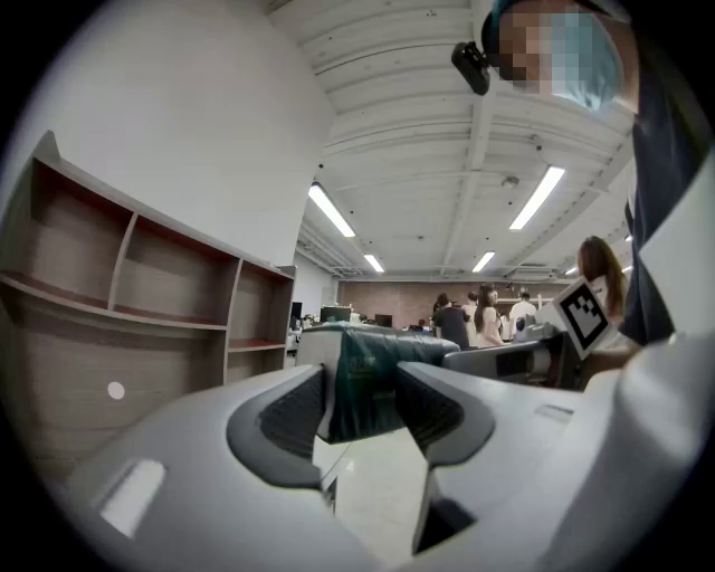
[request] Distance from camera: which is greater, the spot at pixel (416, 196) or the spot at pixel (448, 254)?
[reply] spot at pixel (448, 254)
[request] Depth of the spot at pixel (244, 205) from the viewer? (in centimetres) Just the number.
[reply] 55.3
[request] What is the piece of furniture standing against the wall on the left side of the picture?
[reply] An empty shelving unit
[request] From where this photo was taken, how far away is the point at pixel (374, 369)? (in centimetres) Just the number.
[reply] 9.2
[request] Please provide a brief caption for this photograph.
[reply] Gripper's fisheye view of a busy office
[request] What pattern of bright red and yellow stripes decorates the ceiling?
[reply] The ceiling has no red and yellow stripes; it is whitish.
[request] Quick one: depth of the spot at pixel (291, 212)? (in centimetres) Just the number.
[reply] 81.2
